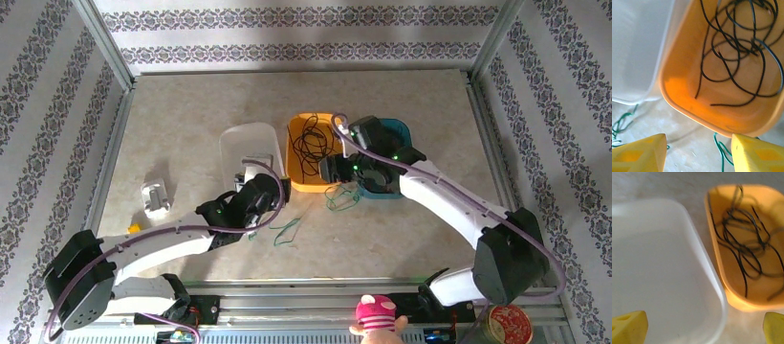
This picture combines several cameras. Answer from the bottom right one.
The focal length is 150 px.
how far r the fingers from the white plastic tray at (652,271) 186 mm
